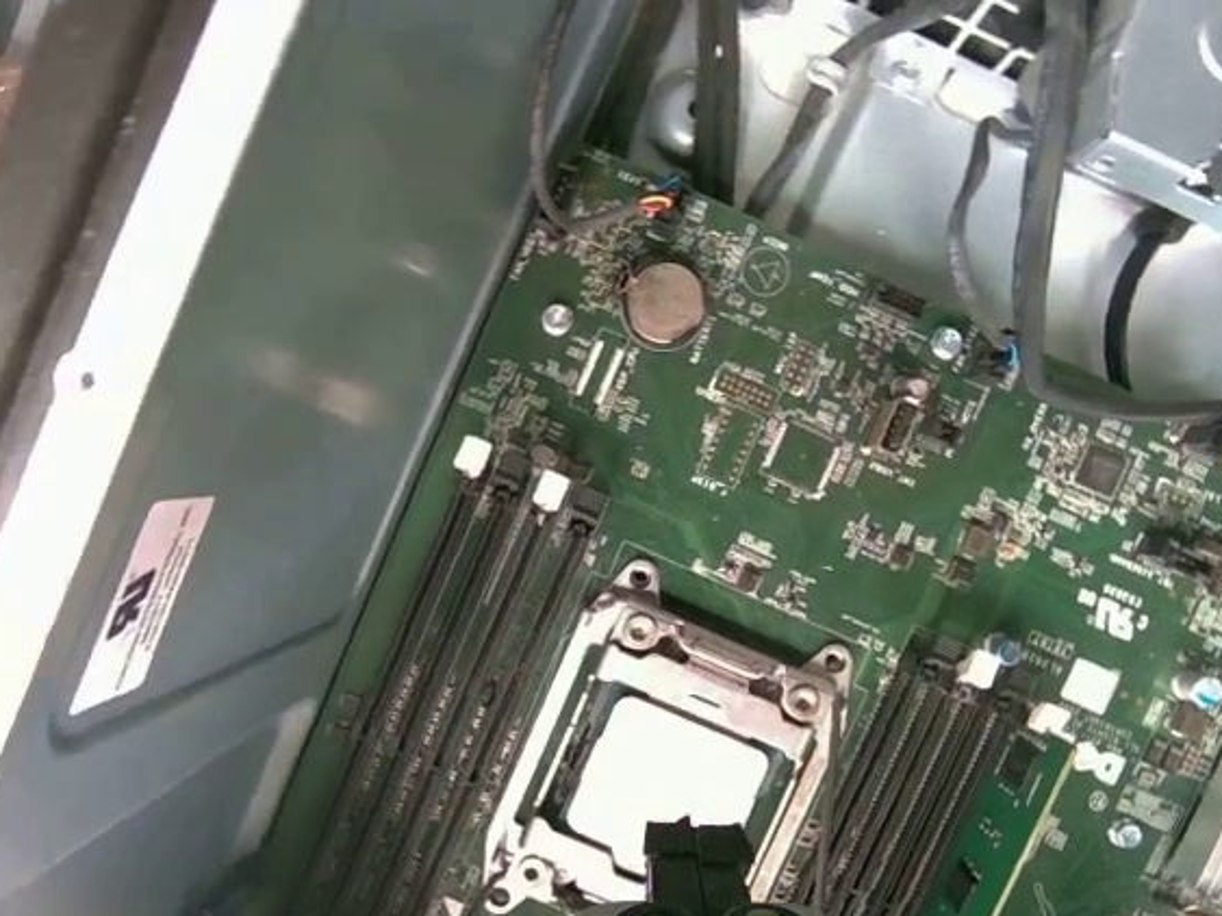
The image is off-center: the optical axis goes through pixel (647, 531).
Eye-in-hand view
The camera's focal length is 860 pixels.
> Camera-frame coordinates of the cpu (x forward, y left, z up), in centimetres?
(22.4, -0.3, -6.1)
> Give the coin battery's coordinates in the camera frame, in centimetres, with axes x forward, y left, z up.
(21.9, -0.4, 5.8)
